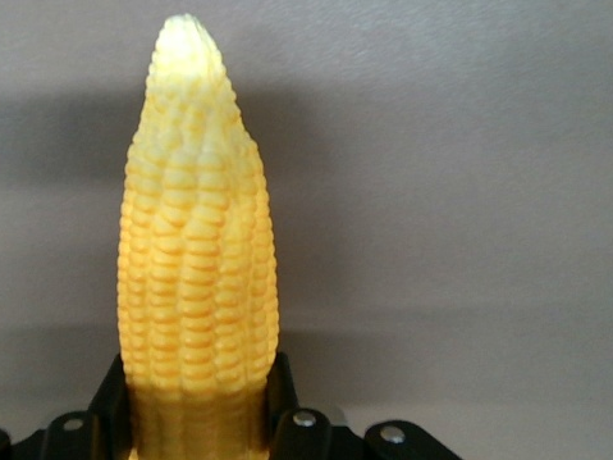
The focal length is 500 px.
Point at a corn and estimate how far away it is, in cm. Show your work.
Pixel: (196, 251)
Edges: (118, 258), (274, 258)
Span in the image = 274 - 118 = 156 px
Real span ≈ 4.1 cm
Distance from the camera = focal length * real span / span in the image = 500 * 4.1 / 156 = 13.1 cm
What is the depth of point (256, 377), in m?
0.13
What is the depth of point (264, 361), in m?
0.13
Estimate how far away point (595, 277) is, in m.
0.15
